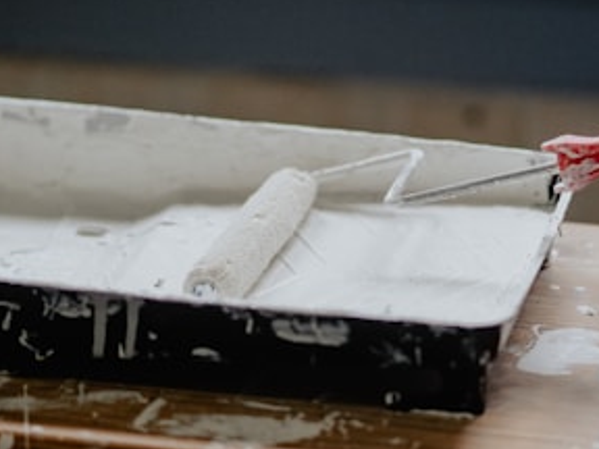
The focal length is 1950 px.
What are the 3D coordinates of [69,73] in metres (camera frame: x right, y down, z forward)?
(-0.23, -0.15, 1.96)

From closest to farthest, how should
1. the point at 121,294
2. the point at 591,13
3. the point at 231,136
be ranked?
the point at 121,294 < the point at 231,136 < the point at 591,13

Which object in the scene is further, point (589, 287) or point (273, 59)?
point (273, 59)

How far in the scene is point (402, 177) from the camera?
4.61 feet

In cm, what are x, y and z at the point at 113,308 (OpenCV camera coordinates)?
(-11, 5, 119)

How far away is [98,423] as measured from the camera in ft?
3.89

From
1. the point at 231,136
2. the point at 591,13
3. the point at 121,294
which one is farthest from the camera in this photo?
the point at 591,13

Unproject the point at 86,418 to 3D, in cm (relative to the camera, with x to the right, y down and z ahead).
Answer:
(-13, 12, 119)

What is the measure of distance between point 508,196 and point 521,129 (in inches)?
20.2

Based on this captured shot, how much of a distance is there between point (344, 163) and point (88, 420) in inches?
13.8

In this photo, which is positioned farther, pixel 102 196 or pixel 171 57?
pixel 171 57

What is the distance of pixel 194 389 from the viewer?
1.21 m

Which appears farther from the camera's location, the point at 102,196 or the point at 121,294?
the point at 102,196

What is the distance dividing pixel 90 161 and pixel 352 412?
399 millimetres

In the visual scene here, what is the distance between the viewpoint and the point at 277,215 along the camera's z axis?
1.34 m

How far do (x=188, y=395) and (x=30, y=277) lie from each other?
17 cm

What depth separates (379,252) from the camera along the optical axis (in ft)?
4.44

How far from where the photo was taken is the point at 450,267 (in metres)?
1.32

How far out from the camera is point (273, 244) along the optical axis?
4.33 feet

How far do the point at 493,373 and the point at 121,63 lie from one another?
795mm

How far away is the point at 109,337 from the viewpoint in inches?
47.5

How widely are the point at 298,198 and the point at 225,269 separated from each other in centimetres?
14

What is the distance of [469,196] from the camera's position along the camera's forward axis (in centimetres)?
142
